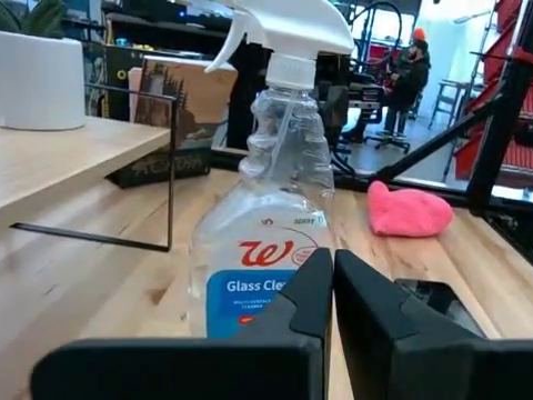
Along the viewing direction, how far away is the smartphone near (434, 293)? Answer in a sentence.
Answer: The smartphone near (434, 293) is at a depth of 44.6 cm.
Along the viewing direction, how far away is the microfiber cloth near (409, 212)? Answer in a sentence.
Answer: The microfiber cloth near (409, 212) is at a depth of 60.0 cm.
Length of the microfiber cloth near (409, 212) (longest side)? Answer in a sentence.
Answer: A ruler laid along the microfiber cloth near (409, 212) would read about 14.9 cm.
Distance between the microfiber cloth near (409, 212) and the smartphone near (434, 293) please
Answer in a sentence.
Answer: The Euclidean distance from the microfiber cloth near (409, 212) to the smartphone near (434, 293) measures 18.2 cm.
